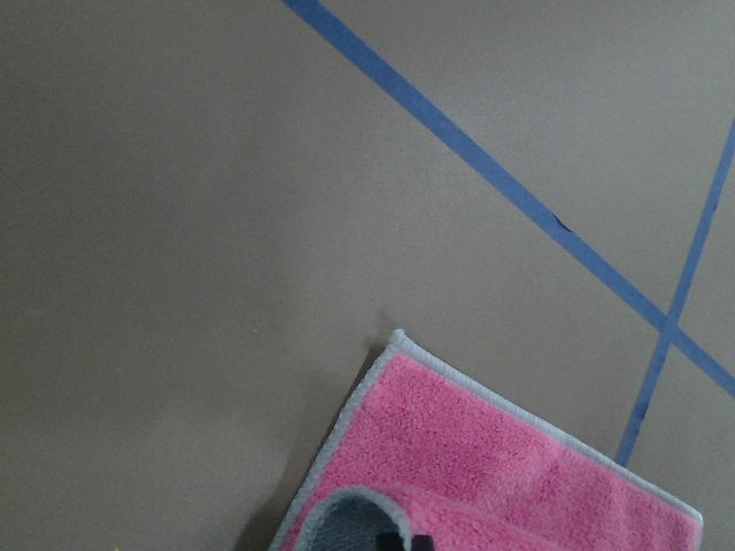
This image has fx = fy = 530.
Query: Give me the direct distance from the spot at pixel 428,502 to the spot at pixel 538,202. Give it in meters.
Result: It's about 0.141 m.
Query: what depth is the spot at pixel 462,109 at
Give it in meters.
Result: Approximately 0.230 m.
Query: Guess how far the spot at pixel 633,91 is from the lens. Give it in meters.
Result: The camera is 0.280 m from the spot at pixel 633,91.
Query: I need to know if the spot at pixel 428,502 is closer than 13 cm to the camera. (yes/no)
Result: no
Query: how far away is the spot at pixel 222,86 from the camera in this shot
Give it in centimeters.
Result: The depth is 18.5 cm.
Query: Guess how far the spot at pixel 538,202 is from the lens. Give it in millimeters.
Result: The camera is 250 mm from the spot at pixel 538,202.
